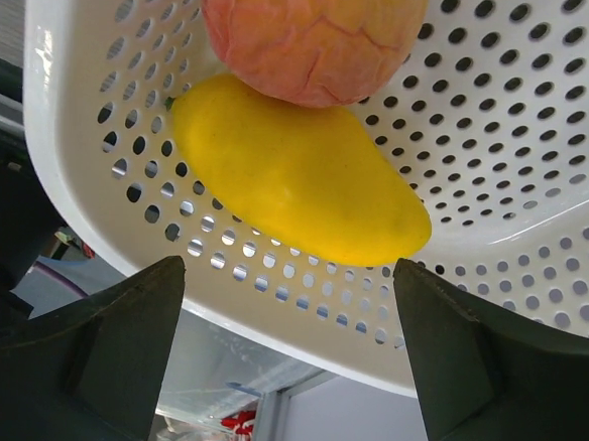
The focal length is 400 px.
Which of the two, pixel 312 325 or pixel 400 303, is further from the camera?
pixel 312 325

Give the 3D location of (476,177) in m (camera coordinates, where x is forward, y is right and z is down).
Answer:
(0.195, 0.090, -0.021)

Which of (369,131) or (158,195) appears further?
(369,131)

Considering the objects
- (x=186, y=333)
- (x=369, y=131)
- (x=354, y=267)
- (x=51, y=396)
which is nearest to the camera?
(x=51, y=396)

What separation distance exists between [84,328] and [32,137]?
0.05 m

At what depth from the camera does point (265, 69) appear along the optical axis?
112 millimetres

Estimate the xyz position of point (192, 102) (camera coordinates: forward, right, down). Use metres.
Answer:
(0.147, -0.038, -0.044)

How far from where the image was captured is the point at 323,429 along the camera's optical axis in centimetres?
40.7

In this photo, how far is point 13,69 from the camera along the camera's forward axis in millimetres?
195

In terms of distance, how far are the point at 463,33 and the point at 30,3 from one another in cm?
13.8

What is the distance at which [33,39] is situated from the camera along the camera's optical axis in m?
0.08

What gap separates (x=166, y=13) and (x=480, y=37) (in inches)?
4.39

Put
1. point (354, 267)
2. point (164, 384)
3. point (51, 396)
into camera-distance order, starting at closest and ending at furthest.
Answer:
point (51, 396) → point (354, 267) → point (164, 384)

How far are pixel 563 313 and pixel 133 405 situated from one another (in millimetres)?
194

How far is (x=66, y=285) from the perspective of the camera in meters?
0.34

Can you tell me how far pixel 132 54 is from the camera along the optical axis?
11.2cm

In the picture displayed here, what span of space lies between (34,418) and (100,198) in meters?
0.08

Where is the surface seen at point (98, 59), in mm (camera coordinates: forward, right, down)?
(96, -48, -40)

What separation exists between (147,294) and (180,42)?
88mm

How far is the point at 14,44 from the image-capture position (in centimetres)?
18.1

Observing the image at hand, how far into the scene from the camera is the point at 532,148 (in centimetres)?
17.7

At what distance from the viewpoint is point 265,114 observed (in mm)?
142

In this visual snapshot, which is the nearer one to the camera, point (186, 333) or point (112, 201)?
point (112, 201)
